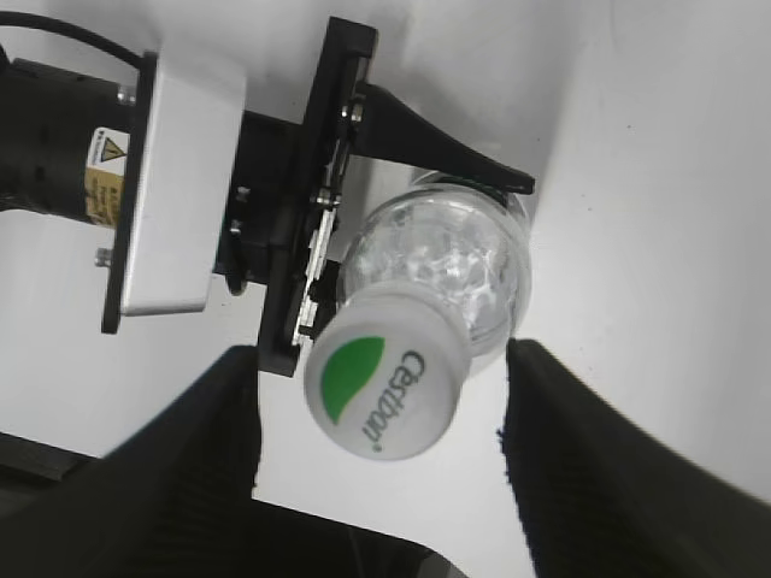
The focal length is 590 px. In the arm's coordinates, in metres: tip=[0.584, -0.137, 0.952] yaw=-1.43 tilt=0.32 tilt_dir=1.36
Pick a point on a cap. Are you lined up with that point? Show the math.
Cap: pixel (386, 388)
Spot straight below the gripper: (382, 390)
Gap right in the image ~ 0.004 m
Gap up in the image ~ 0.008 m
Image right, in the arm's axes = (cos(yaw), sin(yaw)) = (cos(-1.43), sin(-1.43)) = (0.140, -0.990)
Image up, in the arm's axes = (-sin(yaw), cos(yaw)) = (0.990, 0.140)
Move = gap right * image right + gap up * image up = 0.004 * (0.140, -0.990) + 0.008 * (0.990, 0.140) = (0.008, -0.003) m
New position = tip + move = (0.584, -0.137) + (0.008, -0.003) = (0.592, -0.140) m
Length of the move = sqrt(0.008**2 + (-0.003)**2) = 0.009 m
Lined up (within 0.02 m)? 0.009 < 0.02, so yes
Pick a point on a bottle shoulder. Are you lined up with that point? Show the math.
Bottle shoulder: pixel (465, 259)
Spot straight below the gripper: (382, 390)
Gap right in the image ~ 0.009 m
Gap up in the image ~ 0.017 m
Image right, in the arm's axes = (cos(yaw), sin(yaw)) = (cos(-1.43), sin(-1.43)) = (0.140, -0.990)
Image up, in the arm's axes = (-sin(yaw), cos(yaw)) = (0.990, 0.140)
Move = gap right * image right + gap up * image up = 0.009 * (0.140, -0.990) + 0.017 * (0.990, 0.140) = (0.018, -0.007) m
New position = tip + move = (0.584, -0.137) + (0.018, -0.007) = (0.602, -0.144) m
Length of the move = sqrt(0.018**2 + (-0.007)**2) = 0.019 m
Lined up (within 0.02 m)? 0.019 < 0.02, so yes
